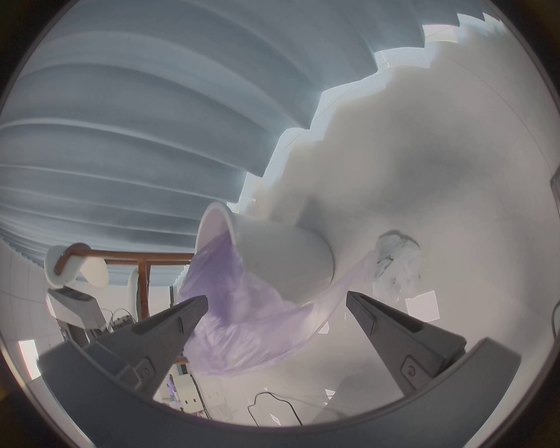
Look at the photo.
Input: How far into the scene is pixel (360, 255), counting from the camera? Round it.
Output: Looks like 28 cm.
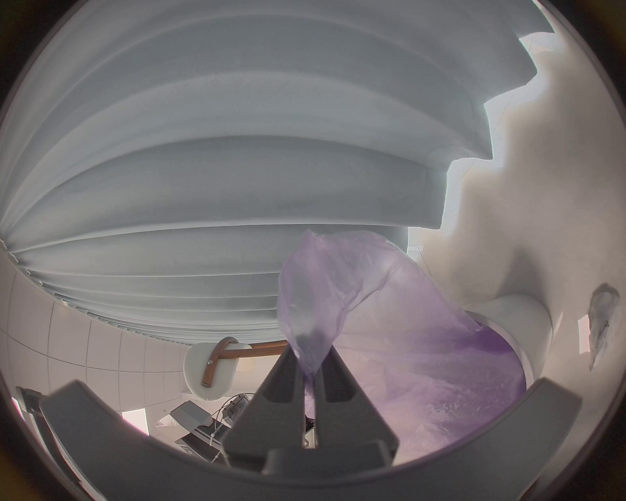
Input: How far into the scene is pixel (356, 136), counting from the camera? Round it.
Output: Looks like 26 cm.
